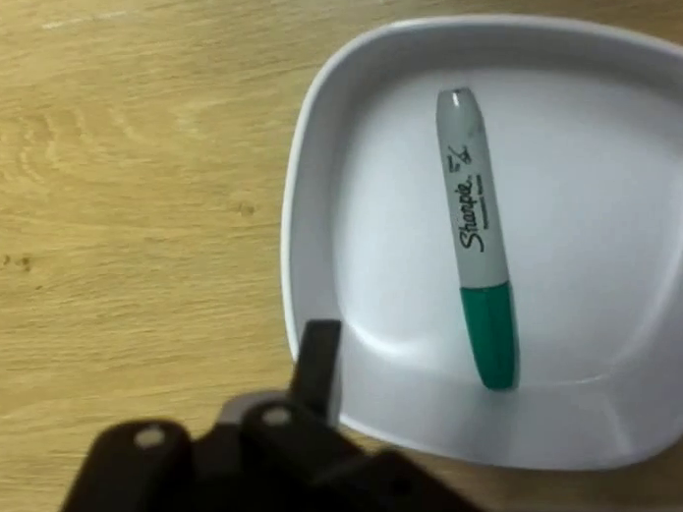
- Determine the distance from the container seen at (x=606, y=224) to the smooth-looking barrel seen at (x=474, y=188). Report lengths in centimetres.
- From the container seen at (x=606, y=224) to the smooth-looking barrel seen at (x=474, y=188) it is 6.2 centimetres.
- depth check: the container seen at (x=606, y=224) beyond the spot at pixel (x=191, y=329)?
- no
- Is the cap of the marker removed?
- No
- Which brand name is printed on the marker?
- Sharpie
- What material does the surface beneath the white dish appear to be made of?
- Wood or wood laminate
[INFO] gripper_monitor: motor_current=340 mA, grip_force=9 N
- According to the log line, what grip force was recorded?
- 9 N
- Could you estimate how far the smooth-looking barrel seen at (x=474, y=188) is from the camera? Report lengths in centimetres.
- In camera coordinates, the smooth-looking barrel seen at (x=474, y=188) has a depth of 32.7 centimetres.
